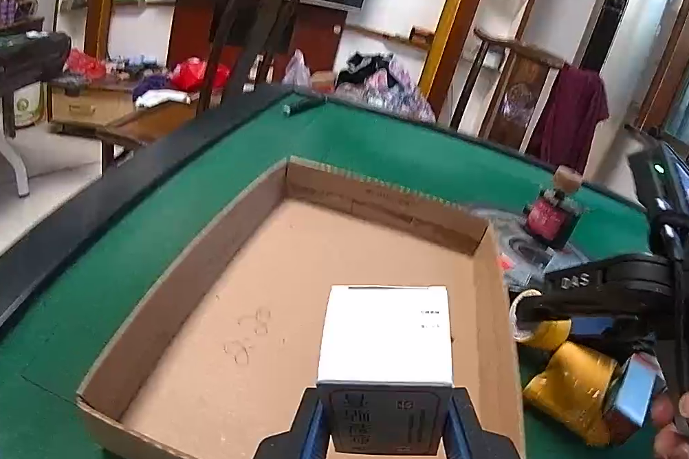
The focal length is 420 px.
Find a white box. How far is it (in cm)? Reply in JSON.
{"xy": [386, 350], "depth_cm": 11.2}
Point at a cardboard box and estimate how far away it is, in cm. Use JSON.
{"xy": [210, 368], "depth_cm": 22.0}
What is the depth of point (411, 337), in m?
0.115
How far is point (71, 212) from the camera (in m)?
0.282
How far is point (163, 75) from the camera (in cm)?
196.6
